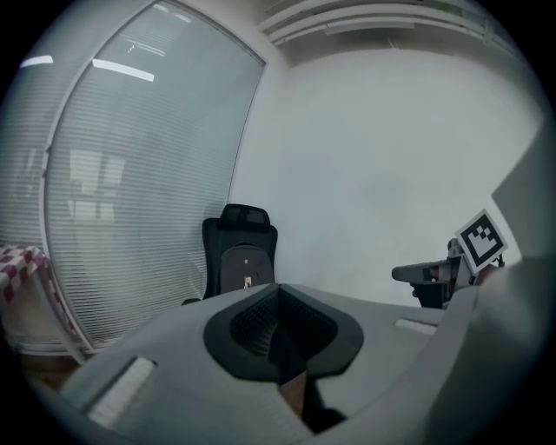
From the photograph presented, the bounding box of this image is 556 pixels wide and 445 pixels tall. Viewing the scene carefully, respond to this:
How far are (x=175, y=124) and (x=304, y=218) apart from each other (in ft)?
3.148

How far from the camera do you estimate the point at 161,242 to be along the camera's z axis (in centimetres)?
58.4

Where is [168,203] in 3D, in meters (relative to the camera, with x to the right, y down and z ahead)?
(-0.602, -0.095, 0.589)

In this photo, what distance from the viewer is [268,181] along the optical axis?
1.019 m

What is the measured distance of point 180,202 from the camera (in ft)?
2.113

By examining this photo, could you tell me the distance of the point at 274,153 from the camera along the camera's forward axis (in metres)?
0.986

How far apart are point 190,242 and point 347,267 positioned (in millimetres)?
973

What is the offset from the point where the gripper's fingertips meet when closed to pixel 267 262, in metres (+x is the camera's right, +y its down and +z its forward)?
(-0.081, 0.214, 0.703)

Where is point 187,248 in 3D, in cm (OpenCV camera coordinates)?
(-57.2, 17.0, 71.7)

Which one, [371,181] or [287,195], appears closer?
[371,181]

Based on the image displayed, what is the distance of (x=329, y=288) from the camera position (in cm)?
75.0

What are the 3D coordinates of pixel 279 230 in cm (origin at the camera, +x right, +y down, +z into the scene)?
(0.6, 7.2, 96.5)

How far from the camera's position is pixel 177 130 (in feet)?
1.719

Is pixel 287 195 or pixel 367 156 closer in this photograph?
pixel 367 156

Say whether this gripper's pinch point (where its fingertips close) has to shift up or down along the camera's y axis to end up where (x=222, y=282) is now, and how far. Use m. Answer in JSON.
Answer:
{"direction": "down", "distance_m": 0.266}

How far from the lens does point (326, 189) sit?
2.576 feet

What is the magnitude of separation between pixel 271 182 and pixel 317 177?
0.362 metres

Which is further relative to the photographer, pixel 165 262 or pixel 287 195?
pixel 287 195

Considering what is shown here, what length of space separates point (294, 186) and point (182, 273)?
95.7 centimetres

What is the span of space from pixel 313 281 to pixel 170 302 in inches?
38.10

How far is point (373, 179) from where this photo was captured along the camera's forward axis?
24.89 inches

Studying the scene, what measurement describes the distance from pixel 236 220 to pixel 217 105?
0.786 meters

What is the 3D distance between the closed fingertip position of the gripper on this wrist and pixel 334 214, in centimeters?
73.4

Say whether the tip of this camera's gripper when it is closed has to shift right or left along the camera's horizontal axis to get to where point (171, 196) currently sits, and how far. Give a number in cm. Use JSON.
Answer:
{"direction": "left", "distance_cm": 59.5}

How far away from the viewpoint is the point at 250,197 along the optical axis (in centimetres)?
100.7
